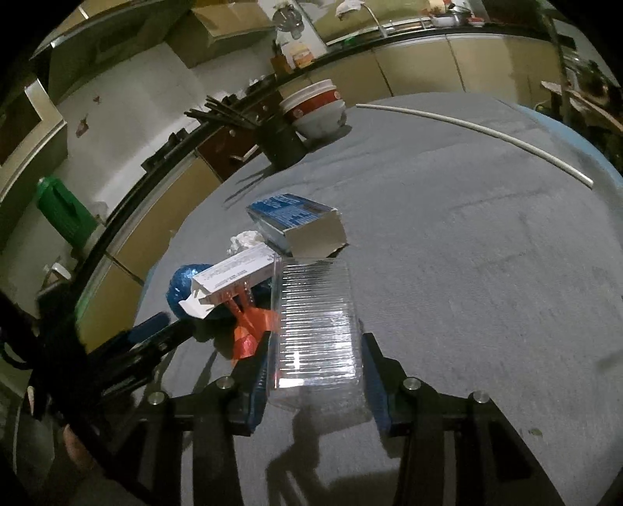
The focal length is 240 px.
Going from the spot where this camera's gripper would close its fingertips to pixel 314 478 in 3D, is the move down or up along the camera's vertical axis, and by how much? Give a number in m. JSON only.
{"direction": "down", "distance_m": 0.095}

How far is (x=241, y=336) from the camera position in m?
0.183

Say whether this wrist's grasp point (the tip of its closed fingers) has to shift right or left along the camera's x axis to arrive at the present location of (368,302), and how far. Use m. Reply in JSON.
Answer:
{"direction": "right", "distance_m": 0.039}

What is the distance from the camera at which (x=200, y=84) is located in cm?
102.9

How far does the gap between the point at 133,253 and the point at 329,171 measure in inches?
21.48

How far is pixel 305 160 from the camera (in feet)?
1.305

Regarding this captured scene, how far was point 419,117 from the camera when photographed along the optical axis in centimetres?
32.1

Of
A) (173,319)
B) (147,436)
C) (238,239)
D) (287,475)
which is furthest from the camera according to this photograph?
(173,319)

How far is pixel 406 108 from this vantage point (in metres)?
0.369

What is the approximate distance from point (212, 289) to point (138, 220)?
55.0 centimetres

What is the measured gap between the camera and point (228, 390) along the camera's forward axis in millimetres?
71

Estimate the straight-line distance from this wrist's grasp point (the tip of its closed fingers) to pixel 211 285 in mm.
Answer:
102

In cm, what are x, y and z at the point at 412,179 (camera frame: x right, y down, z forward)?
(10.7, -10.3, 23.2)

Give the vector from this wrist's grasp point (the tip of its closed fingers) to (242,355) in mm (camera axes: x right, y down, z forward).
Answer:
(-58, 28, 44)

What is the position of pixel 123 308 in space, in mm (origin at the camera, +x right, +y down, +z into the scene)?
(-506, 91, 479)

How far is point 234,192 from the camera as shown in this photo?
0.490 meters

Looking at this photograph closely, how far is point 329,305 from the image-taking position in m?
0.120

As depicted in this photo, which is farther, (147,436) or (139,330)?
(139,330)

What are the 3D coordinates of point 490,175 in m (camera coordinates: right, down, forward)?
(0.180, -0.101, 0.181)

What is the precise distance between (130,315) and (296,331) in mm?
625

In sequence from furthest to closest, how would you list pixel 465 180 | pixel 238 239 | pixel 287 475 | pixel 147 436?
pixel 238 239 → pixel 465 180 → pixel 287 475 → pixel 147 436

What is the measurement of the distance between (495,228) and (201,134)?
834 millimetres

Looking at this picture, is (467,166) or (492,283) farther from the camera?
(467,166)

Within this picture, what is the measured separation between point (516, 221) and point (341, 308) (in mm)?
167

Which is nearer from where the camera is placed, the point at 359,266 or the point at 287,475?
the point at 287,475

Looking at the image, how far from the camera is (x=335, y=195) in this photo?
0.920 feet
